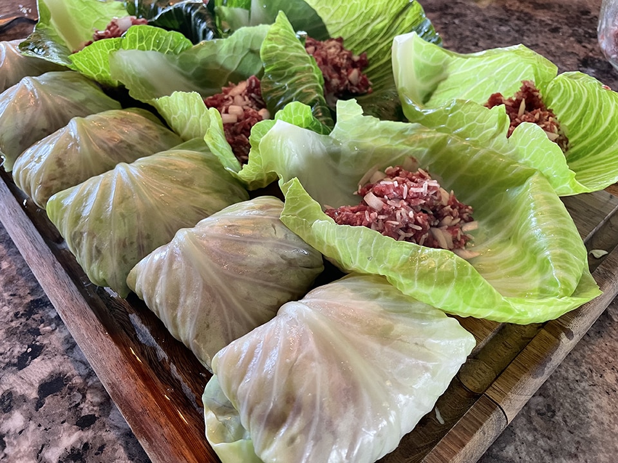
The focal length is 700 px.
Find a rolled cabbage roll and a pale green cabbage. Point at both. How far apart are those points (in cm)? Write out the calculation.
Rolled cabbage roll: pixel (140, 209), depth ≈ 44.0 cm
Pale green cabbage: pixel (477, 178), depth ≈ 45.1 cm
Gap across the image ≈ 21.6 cm
Depth gap = 45.1 - 44.0 = 1.1 cm
Distance = √(gap across the image² + depth gap²) = √(21.6² + 1.1²) = 21.6 cm
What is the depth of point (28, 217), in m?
0.502
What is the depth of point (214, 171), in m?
0.477
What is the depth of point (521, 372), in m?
0.393
